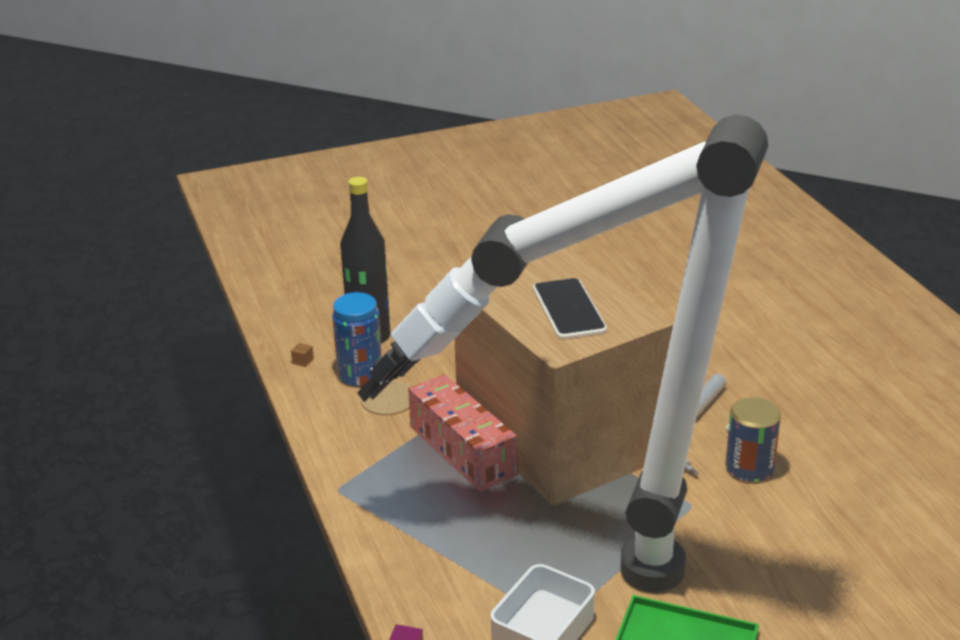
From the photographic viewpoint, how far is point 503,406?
2092 millimetres

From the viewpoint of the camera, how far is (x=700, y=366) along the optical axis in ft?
5.598

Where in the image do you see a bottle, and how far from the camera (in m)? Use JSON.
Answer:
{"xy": [365, 255], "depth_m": 2.326}

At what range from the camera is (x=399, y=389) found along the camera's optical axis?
230.4cm

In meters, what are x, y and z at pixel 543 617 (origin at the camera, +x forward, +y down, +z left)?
(1.854, 0.395, -0.084)

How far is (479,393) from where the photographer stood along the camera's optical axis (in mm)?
2152

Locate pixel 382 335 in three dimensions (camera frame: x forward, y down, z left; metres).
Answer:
(2.422, 0.027, 0.169)

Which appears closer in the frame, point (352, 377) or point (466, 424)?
point (466, 424)

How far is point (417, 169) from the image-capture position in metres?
3.005

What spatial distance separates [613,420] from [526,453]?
0.141 metres

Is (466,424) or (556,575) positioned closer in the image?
(556,575)

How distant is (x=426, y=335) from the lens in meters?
1.831

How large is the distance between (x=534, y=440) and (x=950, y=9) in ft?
8.678

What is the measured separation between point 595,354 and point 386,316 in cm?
56.7

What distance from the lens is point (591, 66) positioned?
15.308ft

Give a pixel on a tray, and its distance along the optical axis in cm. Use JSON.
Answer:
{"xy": [544, 607], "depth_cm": 187.0}

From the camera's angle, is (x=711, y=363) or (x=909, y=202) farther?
(x=909, y=202)

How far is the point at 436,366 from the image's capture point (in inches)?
93.17

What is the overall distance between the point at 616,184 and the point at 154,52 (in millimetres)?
4151
